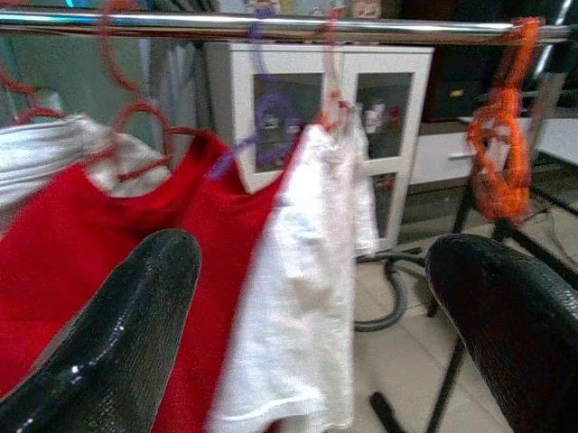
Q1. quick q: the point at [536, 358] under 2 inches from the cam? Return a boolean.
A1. False

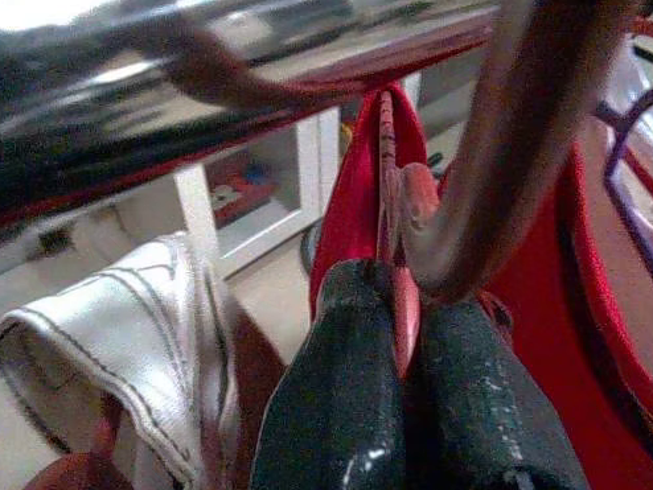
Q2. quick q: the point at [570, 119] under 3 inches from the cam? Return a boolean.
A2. True

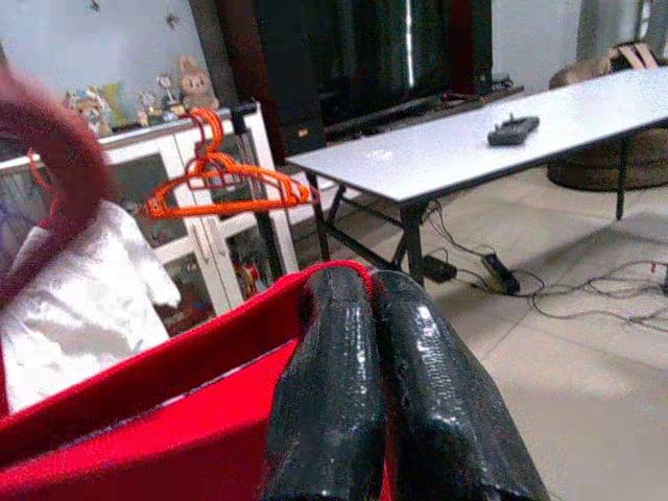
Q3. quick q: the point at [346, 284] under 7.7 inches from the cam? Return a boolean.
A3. True

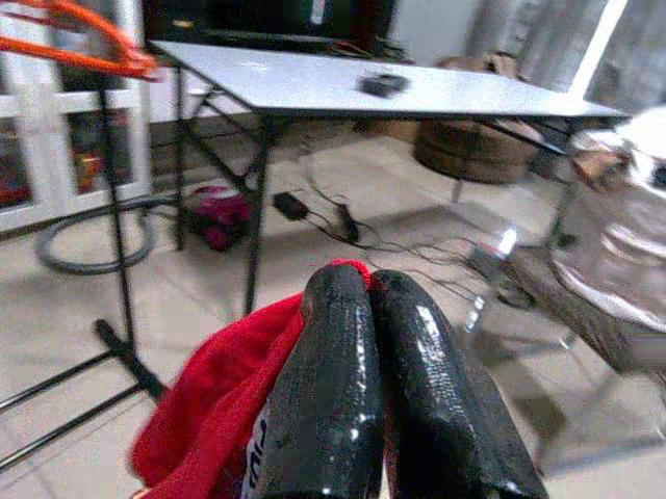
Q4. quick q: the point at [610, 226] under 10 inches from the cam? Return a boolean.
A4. False

